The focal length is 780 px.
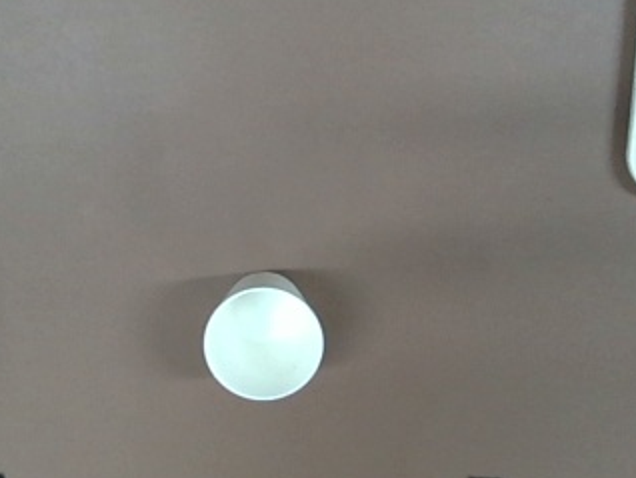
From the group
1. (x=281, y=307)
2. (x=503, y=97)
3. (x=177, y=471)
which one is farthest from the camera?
(x=177, y=471)

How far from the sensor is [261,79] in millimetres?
548

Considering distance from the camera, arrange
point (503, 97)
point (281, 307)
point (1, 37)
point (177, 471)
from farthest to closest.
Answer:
point (177, 471)
point (503, 97)
point (1, 37)
point (281, 307)

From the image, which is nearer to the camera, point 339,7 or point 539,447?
point 339,7

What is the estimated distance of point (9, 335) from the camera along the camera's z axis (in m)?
0.571

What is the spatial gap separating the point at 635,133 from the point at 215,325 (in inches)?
13.17

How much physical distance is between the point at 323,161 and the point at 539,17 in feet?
0.605

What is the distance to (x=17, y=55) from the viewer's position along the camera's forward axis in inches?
20.85

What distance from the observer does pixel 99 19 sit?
1.738 ft

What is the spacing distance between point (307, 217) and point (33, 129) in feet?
0.676

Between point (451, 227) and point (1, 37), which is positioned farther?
point (451, 227)

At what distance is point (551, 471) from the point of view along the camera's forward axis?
2.065 feet

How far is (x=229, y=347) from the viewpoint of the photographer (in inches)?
19.54

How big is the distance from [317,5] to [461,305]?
0.806 feet

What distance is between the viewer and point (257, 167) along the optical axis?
560 millimetres

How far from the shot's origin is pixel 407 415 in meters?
0.610

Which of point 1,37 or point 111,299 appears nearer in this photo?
point 1,37

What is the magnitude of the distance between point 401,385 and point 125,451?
0.721ft

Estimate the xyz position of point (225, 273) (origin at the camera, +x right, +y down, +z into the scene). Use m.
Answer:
(-0.070, 0.025, 0.574)

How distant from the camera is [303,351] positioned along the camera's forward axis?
1.636 feet

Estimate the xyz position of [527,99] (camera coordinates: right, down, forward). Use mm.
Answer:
(151, -101, 566)

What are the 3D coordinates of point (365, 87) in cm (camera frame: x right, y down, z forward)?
(3.3, -10.9, 55.5)

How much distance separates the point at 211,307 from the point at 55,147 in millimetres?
162
